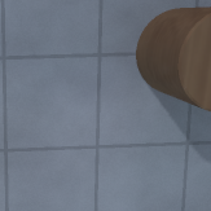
(1) If I'm looking through this camera, how far away is the surface at 84,179, in m?
Solution: 0.23 m
(2) is the surface at 134,199 closer than 0.5 m to the camera
Write 1 for yes and 0 for no.
Solution: 1
(3) What depth does the camera see the surface at 146,152 at, in m?
Solution: 0.24 m
(4) Quick check: how far is the surface at 134,199 from the surface at 146,152, in m?
Solution: 0.03 m
(5) Tell me how far into the scene the surface at 127,185 sits, measured from the camera. (Unit: m)
Solution: 0.24 m
